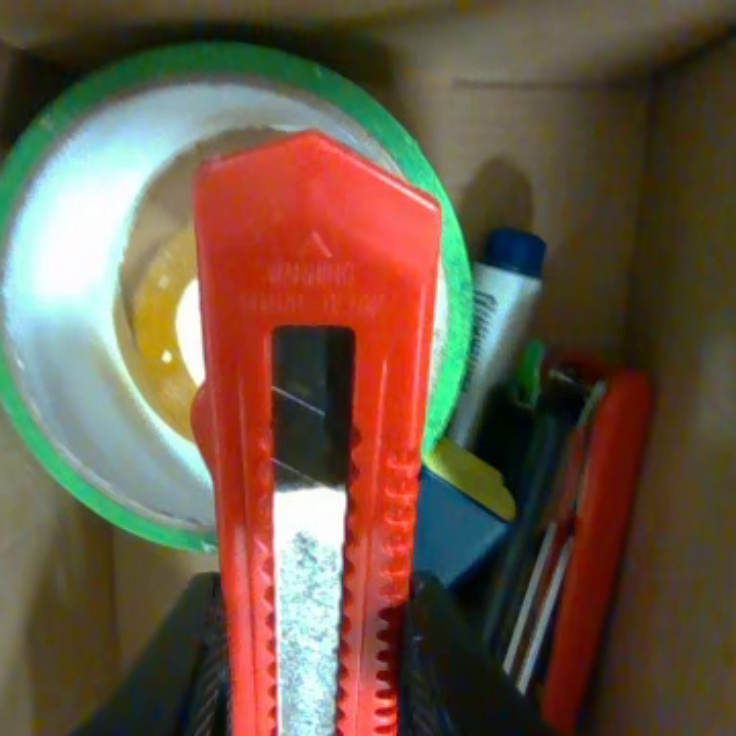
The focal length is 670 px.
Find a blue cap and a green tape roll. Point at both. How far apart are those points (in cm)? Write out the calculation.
Blue cap: at (516, 248), depth ≈ 14.0 cm
Green tape roll: at (158, 68), depth ≈ 11.4 cm
Gap across the image ≈ 7.4 cm
Depth gap = 14.0 - 11.4 = 2.6 cm
Straight-line distance = √(gap across the image² + depth gap²) = √(7.4² + 2.6²) = 7.8 cm
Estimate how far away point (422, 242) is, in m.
0.063
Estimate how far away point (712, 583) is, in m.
0.110
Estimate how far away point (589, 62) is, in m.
0.129
